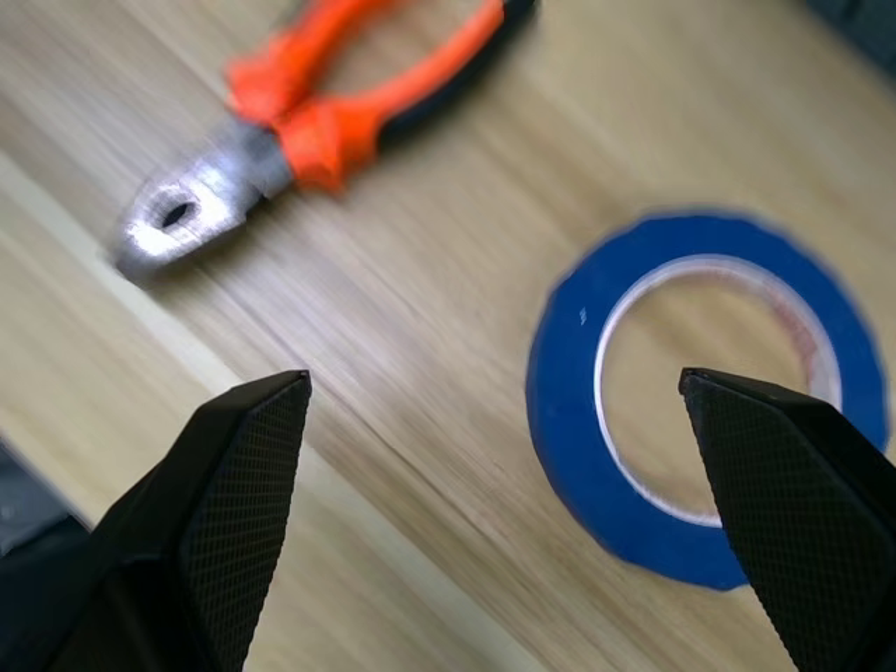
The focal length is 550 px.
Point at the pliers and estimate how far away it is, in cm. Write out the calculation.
Pixel: (290, 133)
Opposite edges: (259, 52), (354, 170)
Size in pixels = sqrt((354 - 259)^2 + (170 - 52)^2) = 151 px
True size ≈ 4.3 cm
Depth = focal length * true size / size in pixels = 550 * 4.3 / 151 = 15.7 cm
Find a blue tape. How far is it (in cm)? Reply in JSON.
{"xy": [658, 535], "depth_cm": 16.4}
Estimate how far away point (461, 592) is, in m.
0.156
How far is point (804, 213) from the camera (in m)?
0.194
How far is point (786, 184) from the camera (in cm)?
19.5
